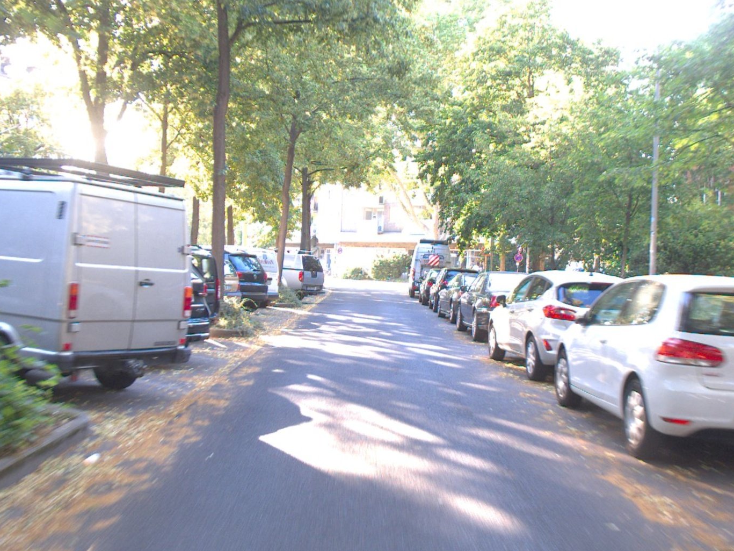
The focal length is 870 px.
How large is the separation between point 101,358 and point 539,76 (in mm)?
29629

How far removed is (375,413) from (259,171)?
30.0 metres

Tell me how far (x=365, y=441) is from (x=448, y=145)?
3101 centimetres

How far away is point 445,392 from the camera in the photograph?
1017 centimetres

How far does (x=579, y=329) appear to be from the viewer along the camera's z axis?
949cm

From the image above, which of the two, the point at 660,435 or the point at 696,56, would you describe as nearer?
the point at 660,435

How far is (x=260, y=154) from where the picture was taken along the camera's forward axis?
34.1 metres

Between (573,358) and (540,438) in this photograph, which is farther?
(573,358)

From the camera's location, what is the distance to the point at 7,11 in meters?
5.82

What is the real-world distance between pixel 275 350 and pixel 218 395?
188 inches

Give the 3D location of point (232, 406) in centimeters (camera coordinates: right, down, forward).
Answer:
(-138, 128, 892)

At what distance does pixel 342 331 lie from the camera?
18654 millimetres

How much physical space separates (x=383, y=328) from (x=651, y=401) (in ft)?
43.2

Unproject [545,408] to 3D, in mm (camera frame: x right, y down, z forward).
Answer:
(1911, 1354, 9326)

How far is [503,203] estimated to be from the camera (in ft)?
94.2

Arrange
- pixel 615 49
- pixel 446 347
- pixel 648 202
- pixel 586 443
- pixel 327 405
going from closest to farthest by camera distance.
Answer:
pixel 586 443 → pixel 327 405 → pixel 615 49 → pixel 446 347 → pixel 648 202

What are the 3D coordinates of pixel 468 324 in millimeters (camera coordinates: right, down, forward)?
(2400, 1114, 20547)

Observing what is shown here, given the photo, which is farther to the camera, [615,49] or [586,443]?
[615,49]

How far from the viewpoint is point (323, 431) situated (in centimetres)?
769

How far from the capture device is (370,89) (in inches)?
1105

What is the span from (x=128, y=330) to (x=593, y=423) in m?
4.72

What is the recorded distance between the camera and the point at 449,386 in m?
10.7

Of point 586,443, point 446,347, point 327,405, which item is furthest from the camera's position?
point 446,347
